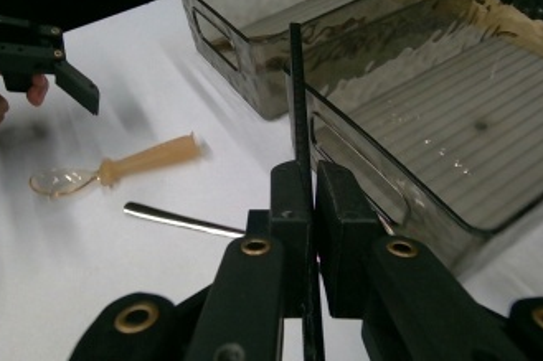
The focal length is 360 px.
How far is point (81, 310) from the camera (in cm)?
21.8
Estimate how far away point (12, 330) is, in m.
0.215
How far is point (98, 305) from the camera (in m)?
0.219
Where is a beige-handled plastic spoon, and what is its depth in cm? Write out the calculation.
Location: (55, 183)
Opposite edges: (34, 189), (199, 147)
Apparent size = √((199 - 34)² + (189 - 147)²) = 170 px
Physical size ≈ 13.8 cm
Depth = focal length · physical size / apparent size = 360 · 13.8 / 170 = 29.2 cm
